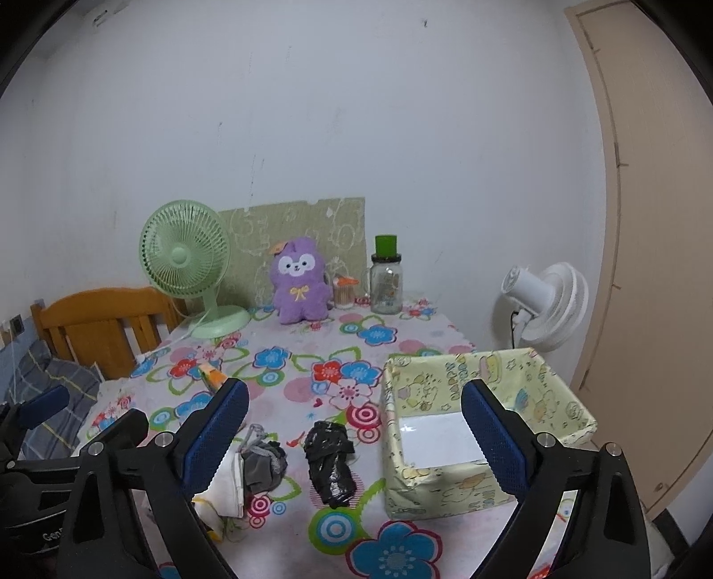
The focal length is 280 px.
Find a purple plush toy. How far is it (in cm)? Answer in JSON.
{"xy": [303, 294], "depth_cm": 63.4}
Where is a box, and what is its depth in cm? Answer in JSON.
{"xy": [424, 421], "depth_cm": 31.7}
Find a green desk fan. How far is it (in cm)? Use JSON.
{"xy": [184, 250], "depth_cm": 46.9}
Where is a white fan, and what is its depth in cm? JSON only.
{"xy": [551, 300], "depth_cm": 65.4}
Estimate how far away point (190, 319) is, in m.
0.700
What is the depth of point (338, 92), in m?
0.581
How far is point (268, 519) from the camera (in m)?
0.203
